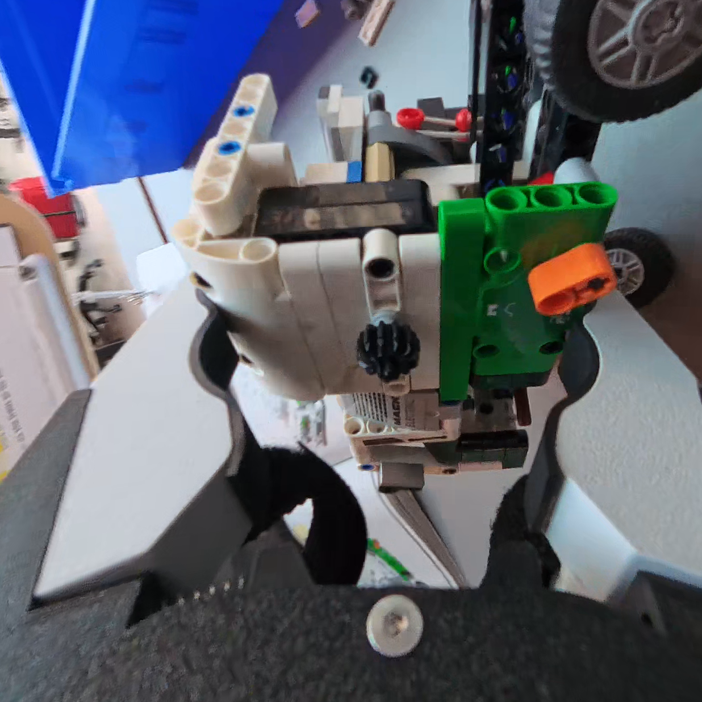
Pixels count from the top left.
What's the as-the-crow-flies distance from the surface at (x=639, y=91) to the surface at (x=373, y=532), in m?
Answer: I get 0.33 m.
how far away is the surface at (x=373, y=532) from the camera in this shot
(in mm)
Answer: I'd say 348 mm.
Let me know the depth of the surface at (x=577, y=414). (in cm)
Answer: That's 8 cm.
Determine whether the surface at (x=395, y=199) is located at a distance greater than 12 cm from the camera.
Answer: no
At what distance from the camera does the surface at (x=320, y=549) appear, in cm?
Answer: The depth is 9 cm.
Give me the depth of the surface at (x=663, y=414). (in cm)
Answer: Roughly 8 cm from the viewpoint.
